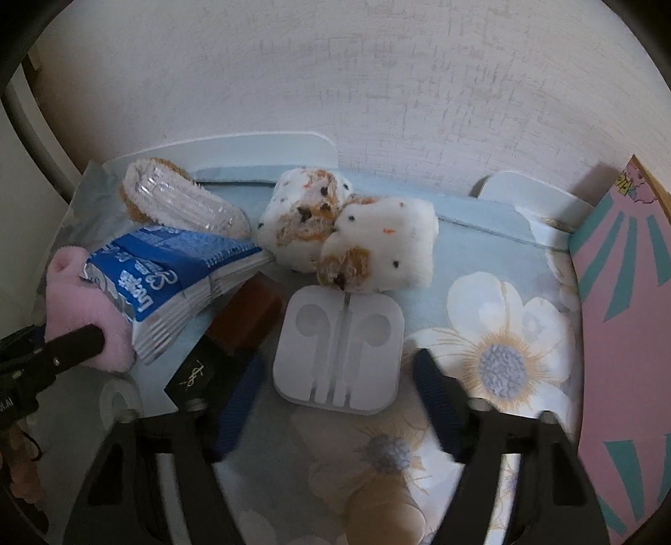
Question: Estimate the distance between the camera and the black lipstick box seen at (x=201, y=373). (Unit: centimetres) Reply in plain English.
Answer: The image puts the black lipstick box seen at (x=201, y=373) at a depth of 10.0 centimetres.

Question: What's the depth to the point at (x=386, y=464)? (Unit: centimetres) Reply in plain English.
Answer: The camera depth at the point at (x=386, y=464) is 9.4 centimetres.

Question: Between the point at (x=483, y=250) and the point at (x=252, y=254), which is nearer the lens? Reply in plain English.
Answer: Between the point at (x=483, y=250) and the point at (x=252, y=254), the nearer to the camera turns out to be the point at (x=252, y=254).

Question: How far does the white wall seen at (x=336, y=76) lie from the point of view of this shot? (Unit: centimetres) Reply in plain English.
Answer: The white wall seen at (x=336, y=76) appears at a camera distance of 10.5 centimetres.

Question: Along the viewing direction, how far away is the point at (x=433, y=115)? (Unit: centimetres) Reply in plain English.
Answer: Measured from the camera, the point at (x=433, y=115) is 11.3 centimetres away.

